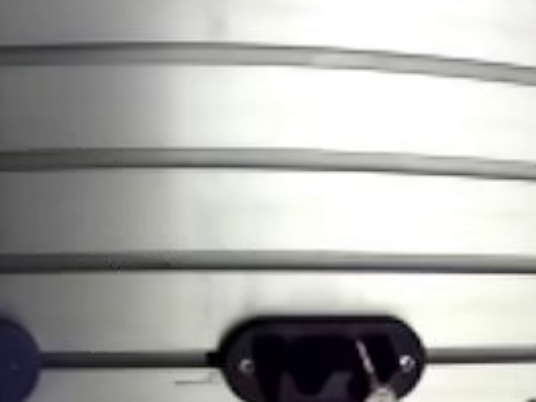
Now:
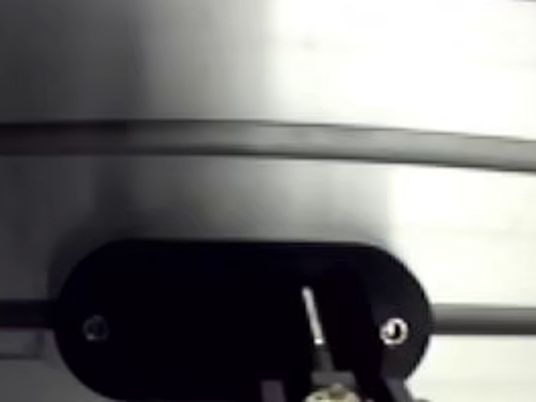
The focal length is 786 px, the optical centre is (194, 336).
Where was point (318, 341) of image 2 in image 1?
[369, 370]
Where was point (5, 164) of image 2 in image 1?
[195, 275]
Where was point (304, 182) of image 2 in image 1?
[356, 284]
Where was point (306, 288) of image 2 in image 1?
[359, 342]
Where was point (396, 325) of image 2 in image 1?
[407, 359]
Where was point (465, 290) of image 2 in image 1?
[446, 339]
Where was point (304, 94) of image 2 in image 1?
[358, 236]
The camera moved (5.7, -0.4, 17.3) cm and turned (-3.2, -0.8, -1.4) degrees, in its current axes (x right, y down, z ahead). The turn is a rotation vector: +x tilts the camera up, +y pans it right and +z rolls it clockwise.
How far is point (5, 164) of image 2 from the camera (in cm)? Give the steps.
In image 1: (195, 275)
Lens distortion: too large to triangulate
Depth by eye ≈ 20.2 cm
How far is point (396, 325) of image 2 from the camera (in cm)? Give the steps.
In image 1: (407, 359)
Lens distortion: too large to triangulate
Depth by eye ≈ 21.0 cm
